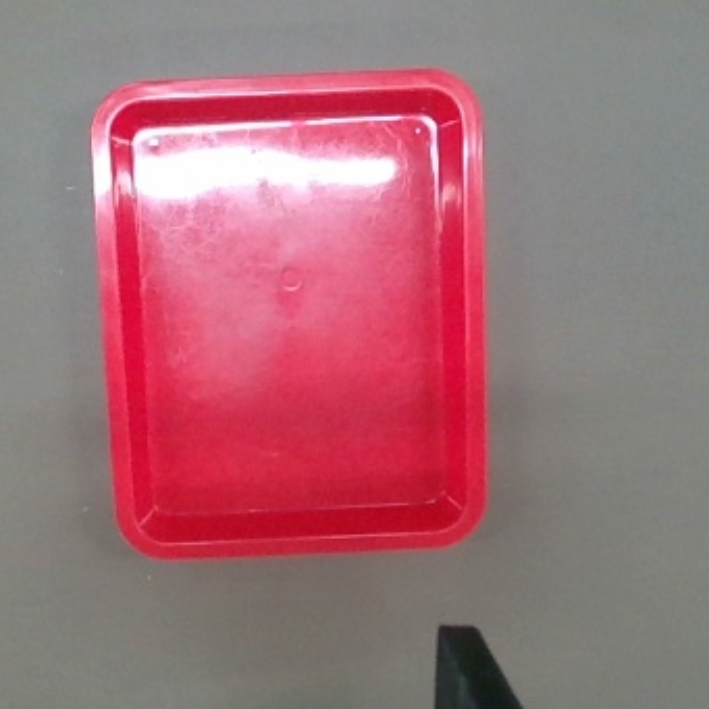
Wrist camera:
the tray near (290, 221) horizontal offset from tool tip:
0.035 m right.
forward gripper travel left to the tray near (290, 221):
0.423 m.
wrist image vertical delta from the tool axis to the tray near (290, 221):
0.102 m up.
